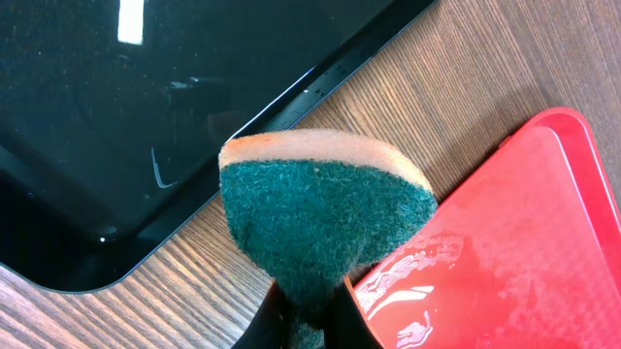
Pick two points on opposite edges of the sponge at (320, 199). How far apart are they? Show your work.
Real size ~ 4.3 cm
Opposite edges: (262, 135), (376, 261)
Apparent size = sqrt((376 - 262)**2 + (261 - 135)**2) = 170 px
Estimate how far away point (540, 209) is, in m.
0.27
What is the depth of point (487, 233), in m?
0.26
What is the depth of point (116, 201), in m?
0.16
